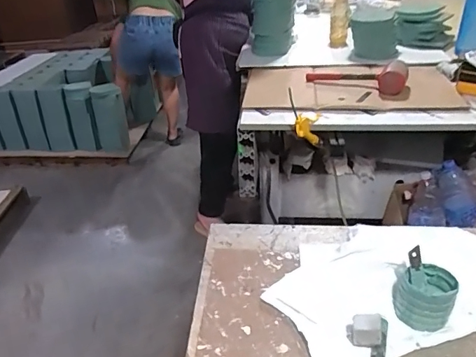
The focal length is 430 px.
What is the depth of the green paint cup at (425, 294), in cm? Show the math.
Edges: (425, 263), (425, 332)
True size ≈ 9.0 cm
Size in the image = 332 - 263 = 69 px
Depth = focal length · true size / size in the image = 430 · 9.0 / 69 = 56.1 cm
